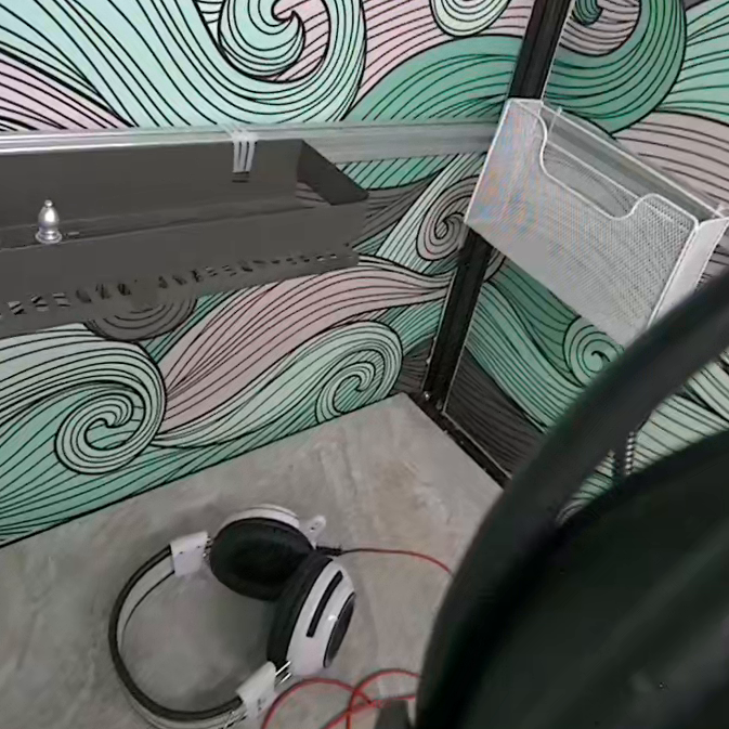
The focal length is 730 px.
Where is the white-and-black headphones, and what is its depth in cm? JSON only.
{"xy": [265, 560], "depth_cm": 70.5}
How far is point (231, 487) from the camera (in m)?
0.849
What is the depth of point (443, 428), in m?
1.061
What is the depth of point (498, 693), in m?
0.074
